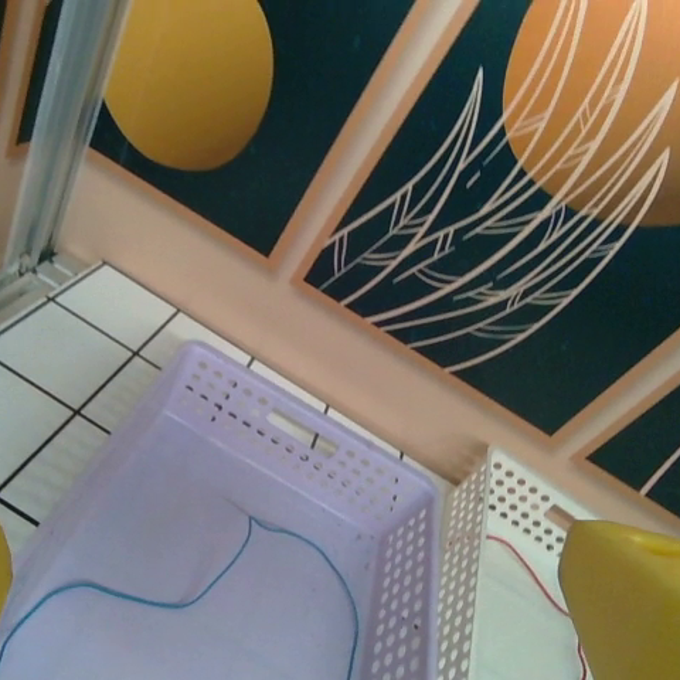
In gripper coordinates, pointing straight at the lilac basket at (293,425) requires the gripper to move down.
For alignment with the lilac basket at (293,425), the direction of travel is right.
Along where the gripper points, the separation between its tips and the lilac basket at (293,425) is 342 mm.
